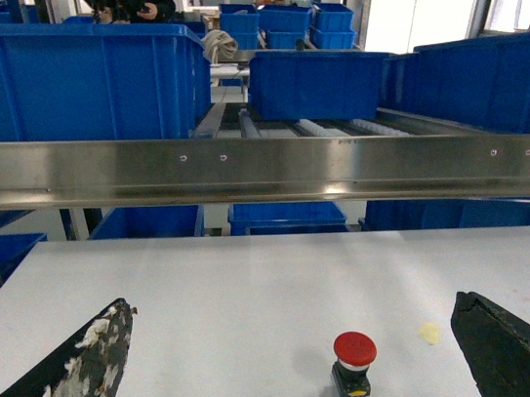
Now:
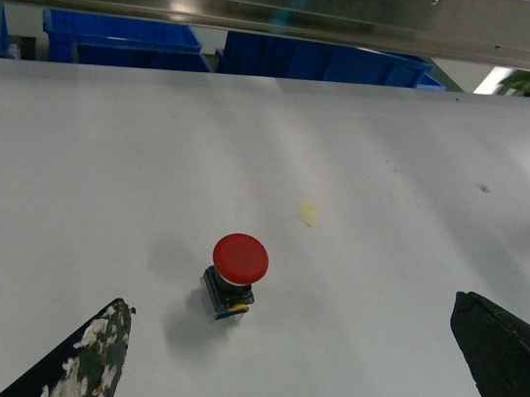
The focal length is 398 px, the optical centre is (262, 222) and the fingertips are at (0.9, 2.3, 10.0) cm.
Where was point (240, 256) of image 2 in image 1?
[354, 346]
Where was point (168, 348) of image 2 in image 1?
out of view
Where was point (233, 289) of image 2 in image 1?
[352, 376]
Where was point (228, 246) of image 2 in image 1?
[345, 339]
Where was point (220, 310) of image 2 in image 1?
out of view
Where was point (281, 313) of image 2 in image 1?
out of view
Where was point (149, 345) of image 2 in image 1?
out of view
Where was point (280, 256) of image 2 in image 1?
[402, 366]
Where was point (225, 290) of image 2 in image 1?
[346, 378]
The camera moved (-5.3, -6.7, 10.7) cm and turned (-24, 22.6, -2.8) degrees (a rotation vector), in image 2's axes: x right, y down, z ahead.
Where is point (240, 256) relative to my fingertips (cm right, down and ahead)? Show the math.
Match in image 1: (354, 346)
Lens distortion: small
With the camera's turn undone = (354, 346) rotated by (24, -22.6, 2.8) degrees = (190, 173)
Parallax in y = 173 - 256 = -83 px
Pixels from centre = 173 - 222 = -49 px
Depth = (focal length * move down - pixels from centre * move ahead) / parallax = (398 * (-6.7) - (-49) * 10.7) / (-83) = (-2666.6 - (-524.3)) / (-83) = -2142.3 / (-83) = 25.8 cm
Right of the camera = (x - centre x) * depth / focal length = (240 - 262) * 25.8 / 398 = -1.4 cm
Down from the camera = (y - centre y) * depth / focal length = (256 - 222) * 25.8 / 398 = 2.2 cm
From the fingertips = (right, down, depth) - fingertips = (-1.4, 2.2, 25.8) - (0.9, 2.3, 10.0) = (-2.3, -0.1, 15.8) cm
Would the fingertips close on that exact spot? no
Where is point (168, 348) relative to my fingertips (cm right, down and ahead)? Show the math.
Match in image 1: out of view, so can't triangulate
Depth by eye: about 28.6 cm
Right of the camera: about -6.8 cm
Down from the camera: about 9.2 cm
From the fingertips = (right, down, depth) - fingertips = (-6.8, 9.2, 28.6) - (0.9, 2.3, 10.0) = (-7.7, 6.9, 18.6) cm
Would the fingertips close on that exact spot? no
